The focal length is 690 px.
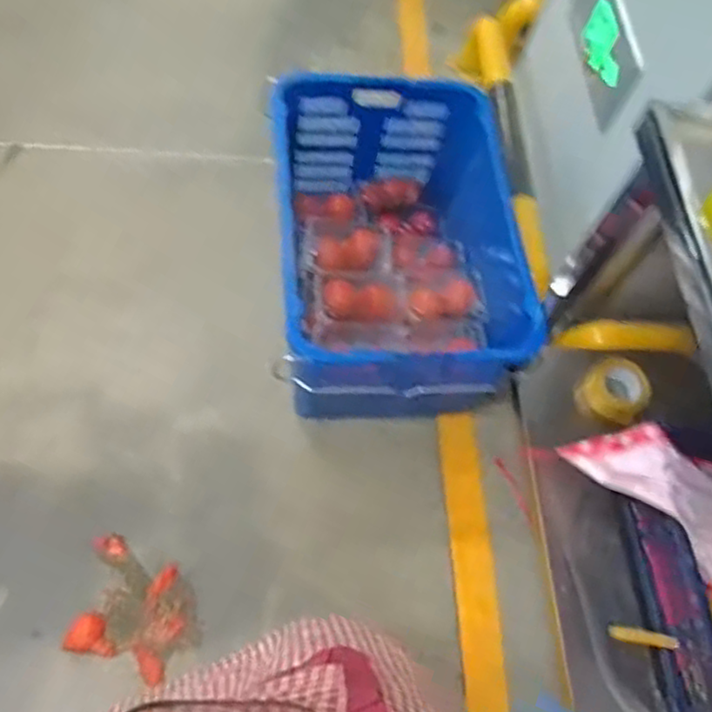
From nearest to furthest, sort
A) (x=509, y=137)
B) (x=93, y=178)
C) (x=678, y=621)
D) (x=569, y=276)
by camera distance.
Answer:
(x=678, y=621) → (x=569, y=276) → (x=93, y=178) → (x=509, y=137)

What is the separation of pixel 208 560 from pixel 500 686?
0.60m

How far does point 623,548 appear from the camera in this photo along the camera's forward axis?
1.18m

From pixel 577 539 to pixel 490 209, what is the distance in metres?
0.74

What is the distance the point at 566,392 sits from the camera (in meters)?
1.54

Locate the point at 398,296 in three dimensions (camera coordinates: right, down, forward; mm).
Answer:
(86, -122, 1408)

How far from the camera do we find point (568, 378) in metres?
1.53

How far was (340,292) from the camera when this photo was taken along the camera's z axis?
4.594 ft

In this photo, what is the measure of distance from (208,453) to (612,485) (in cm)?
76.5

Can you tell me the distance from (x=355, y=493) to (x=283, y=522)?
15.0 cm

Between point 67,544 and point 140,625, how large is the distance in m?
0.21

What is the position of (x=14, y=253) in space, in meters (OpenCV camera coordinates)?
(-0.746, -0.223, 1.507)

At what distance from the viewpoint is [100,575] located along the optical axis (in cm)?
126.9

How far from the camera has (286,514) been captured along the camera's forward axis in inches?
52.86

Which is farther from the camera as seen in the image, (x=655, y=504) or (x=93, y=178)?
(x=93, y=178)

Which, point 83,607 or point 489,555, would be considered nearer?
point 83,607

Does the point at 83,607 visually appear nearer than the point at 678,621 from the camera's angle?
No

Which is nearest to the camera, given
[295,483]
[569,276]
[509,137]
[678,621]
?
[678,621]

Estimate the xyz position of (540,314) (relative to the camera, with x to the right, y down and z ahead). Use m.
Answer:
(0.332, -0.075, 1.244)

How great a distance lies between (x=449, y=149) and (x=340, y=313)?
1.728ft

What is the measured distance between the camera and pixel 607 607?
1.18 metres

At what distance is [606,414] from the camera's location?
1.36 m

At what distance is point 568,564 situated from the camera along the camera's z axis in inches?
48.02
